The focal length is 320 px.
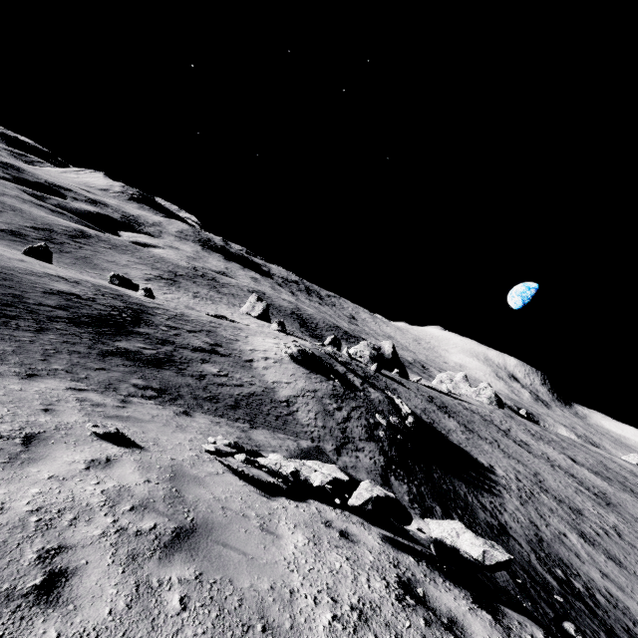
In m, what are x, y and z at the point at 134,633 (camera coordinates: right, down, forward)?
(-1.51, 2.57, 2.61)

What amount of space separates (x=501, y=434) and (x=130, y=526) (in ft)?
199

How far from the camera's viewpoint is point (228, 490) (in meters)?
5.83

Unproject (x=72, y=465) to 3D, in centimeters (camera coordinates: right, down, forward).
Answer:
(-353, 209, 456)

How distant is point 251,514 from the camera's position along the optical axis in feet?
17.5

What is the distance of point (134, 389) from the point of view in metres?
10.3

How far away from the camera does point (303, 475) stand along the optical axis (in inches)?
255

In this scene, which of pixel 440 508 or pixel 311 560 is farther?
pixel 440 508

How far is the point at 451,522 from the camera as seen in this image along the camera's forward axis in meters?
6.20

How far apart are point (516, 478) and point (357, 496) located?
35.6 m

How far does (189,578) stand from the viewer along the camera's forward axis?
336cm

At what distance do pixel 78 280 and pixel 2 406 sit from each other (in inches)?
720

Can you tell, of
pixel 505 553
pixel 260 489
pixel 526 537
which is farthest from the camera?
pixel 526 537

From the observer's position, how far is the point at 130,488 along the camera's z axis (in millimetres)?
4484

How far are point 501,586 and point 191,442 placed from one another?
1290 centimetres

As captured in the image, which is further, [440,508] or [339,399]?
[339,399]

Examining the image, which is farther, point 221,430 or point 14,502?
point 221,430

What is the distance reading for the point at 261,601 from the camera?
3508 mm

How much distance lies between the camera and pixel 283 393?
766 inches

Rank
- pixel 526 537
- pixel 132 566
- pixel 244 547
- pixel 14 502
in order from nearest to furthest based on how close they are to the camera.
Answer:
pixel 132 566 → pixel 14 502 → pixel 244 547 → pixel 526 537

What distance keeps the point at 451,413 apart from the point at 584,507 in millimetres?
18042

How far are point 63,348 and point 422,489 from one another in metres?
17.9

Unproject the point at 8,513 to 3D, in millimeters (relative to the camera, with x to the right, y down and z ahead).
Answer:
(-3244, 2036, 3332)
